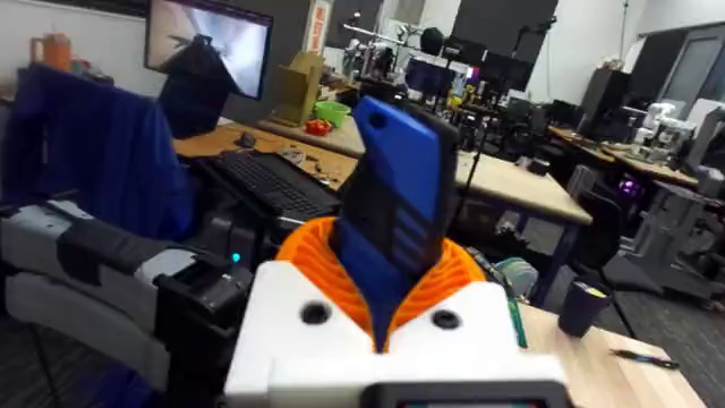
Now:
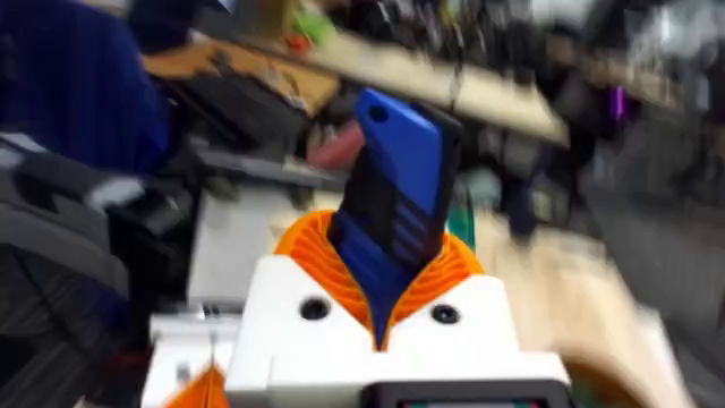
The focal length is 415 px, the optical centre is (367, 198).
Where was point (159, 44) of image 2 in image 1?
[188, 130]
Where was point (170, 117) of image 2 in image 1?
[194, 198]
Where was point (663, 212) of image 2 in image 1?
[692, 296]
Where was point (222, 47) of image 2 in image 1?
[248, 132]
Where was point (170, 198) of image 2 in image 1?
[224, 273]
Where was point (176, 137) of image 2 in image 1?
[198, 219]
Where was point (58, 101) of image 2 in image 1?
[88, 180]
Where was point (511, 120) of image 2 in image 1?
[527, 199]
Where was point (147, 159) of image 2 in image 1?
[169, 237]
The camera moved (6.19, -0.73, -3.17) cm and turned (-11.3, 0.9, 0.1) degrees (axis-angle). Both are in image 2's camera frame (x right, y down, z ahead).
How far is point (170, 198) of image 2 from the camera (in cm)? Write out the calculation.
Match in image 1: (224, 273)
Lens distortion: small
Without the rotation = (224, 273) rotated by (11.3, -0.9, -0.1) degrees = (219, 191)
Parallax in x = 219 - 170 = 49 px
Pixels from centre = 219 - 367 = -148 px
Depth = (focal length * move right - pixels from centre * move ahead) / parallax = (415 * 6.19 - (-148) * (-3.17)) / 49 = (2568.85 - 469.16) / 49 = 2099.69 / 49 = 42.9 cm
